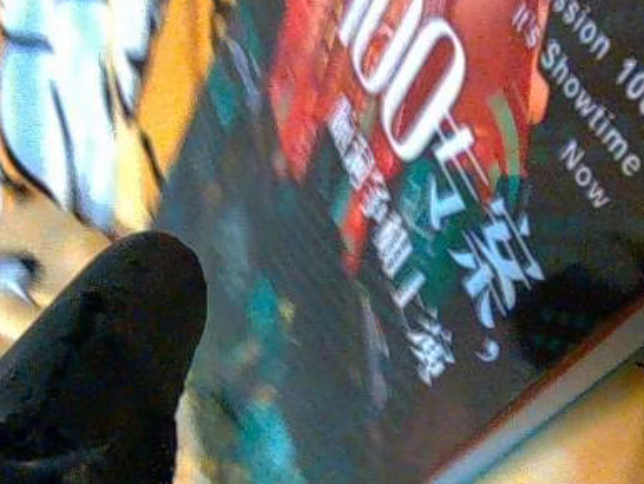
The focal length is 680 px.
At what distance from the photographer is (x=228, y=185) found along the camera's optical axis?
0.601 ft

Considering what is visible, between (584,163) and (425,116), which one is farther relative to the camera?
(425,116)

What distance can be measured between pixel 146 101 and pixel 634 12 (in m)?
0.208

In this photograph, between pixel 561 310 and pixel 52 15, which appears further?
pixel 52 15

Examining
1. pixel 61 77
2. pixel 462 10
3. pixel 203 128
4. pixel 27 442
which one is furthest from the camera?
pixel 61 77

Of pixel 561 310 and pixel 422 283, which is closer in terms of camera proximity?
pixel 561 310

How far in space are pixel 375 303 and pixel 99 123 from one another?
0.708 ft

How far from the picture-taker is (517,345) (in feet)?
0.283

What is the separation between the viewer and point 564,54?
7.8 cm

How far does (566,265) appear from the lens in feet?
0.257

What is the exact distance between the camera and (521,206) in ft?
0.280

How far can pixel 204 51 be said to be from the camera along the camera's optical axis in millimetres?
207

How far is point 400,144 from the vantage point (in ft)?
0.367

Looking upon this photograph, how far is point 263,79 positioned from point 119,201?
145mm

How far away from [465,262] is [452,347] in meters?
0.013

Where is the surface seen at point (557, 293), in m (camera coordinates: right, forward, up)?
(0.028, 0.080, -0.006)

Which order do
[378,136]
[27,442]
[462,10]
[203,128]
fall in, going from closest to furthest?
1. [27,442]
2. [462,10]
3. [378,136]
4. [203,128]

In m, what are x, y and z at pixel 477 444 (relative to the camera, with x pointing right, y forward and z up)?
(0.022, 0.094, -0.028)

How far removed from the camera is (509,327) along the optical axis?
0.287ft

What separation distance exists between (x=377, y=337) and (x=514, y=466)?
0.031 metres

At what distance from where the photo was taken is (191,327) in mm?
92

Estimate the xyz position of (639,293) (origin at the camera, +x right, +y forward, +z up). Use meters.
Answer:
(0.034, 0.070, -0.006)

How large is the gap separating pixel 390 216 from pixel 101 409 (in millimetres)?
60
